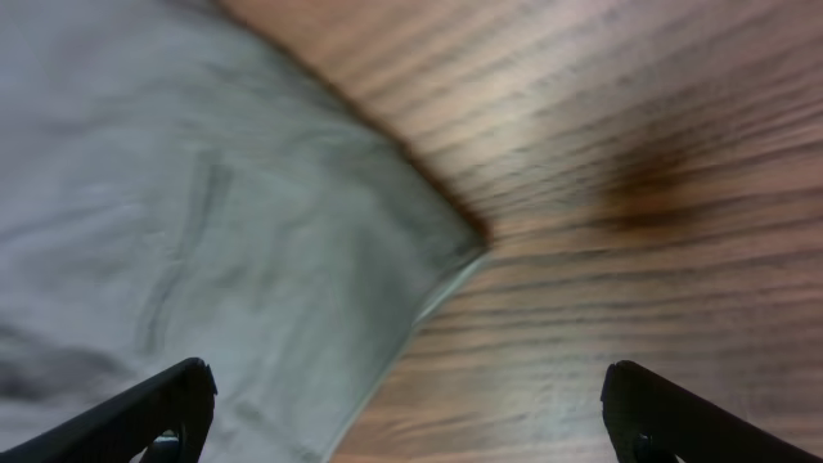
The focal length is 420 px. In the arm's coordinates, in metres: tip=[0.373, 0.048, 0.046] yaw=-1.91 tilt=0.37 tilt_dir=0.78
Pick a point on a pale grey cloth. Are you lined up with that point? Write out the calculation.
Pale grey cloth: at (229, 233)
Spot straight below the gripper: (462, 287)
Error right in the image ≈ -0.101 m
Error up in the image ≈ 0.011 m
Image right, in the arm's axes = (cos(yaw), sin(yaw)) = (cos(-1.91), sin(-1.91)) = (-0.333, -0.943)
Image up, in the arm's axes = (-sin(yaw), cos(yaw)) = (0.943, -0.333)
Move = error right × image right + error up × image up = -0.101 × (-0.333, -0.943) + 0.011 × (0.943, -0.333) = (0.044, 0.092) m
Target = tip + move = (0.373, 0.048) + (0.044, 0.092) = (0.417, 0.140) m
Length of the move = √(0.044² + 0.092²) = 0.102 m
Lined up (within 0.02 m)? 0.102 ≥ 0.02, so no
